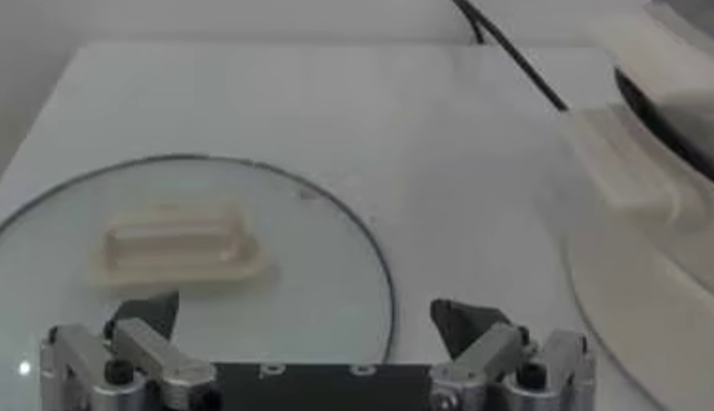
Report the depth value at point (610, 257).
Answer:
I'd estimate 39.2 cm.
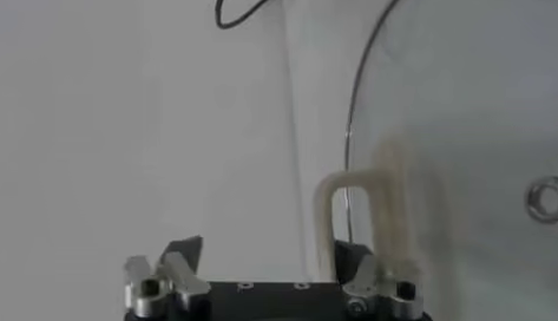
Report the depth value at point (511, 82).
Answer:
I'd estimate 15.6 cm.
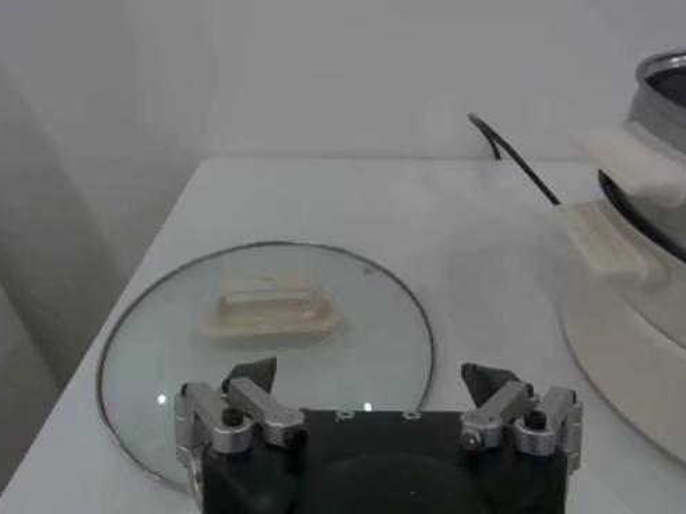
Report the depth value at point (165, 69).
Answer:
I'd estimate 61.0 cm.
